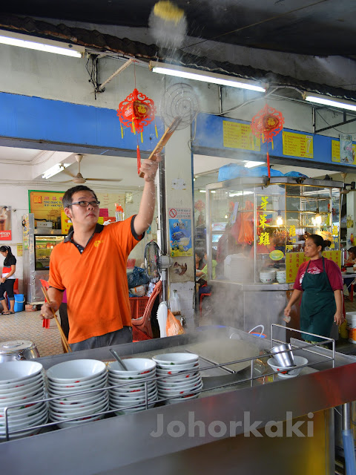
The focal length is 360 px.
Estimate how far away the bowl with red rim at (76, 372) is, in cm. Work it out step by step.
Opposite edges: (46, 376), (105, 366)
Physical span ~ 22.1 cm
Apparent span = sqrt((105 - 46)**2 + (376 - 366)**2) = 60 px
Distance from the camera = focal length * physical span / apparent span = 360 * 22.1 / 60 = 132.6 cm
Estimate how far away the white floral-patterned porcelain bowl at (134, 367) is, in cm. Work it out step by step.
Opposite edges: (108, 370), (155, 365)
Physical span ~ 17.7 cm
Apparent span = sqrt((155 - 108)**2 + (370 - 365)**2) = 47 px
Distance from the camera = focal length * physical span / apparent span = 360 * 17.7 / 47 = 135.6 cm
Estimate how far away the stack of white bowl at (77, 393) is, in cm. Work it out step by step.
Opposite edges: (76, 359), (76, 424)
Physical span ~ 20.6 cm
Apparent span = 424 - 359 = 65 px
Distance from the camera = focal length * physical span / apparent span = 360 * 20.6 / 65 = 114.1 cm
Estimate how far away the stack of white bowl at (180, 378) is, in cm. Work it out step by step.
Opposite edges: (170, 353), (177, 402)
Physical span ~ 17.8 cm
Apparent span = sqrt((177 - 170)**2 + (402 - 353)**2) = 49 px
Distance from the camera = focal length * physical span / apparent span = 360 * 17.8 / 49 = 130.8 cm
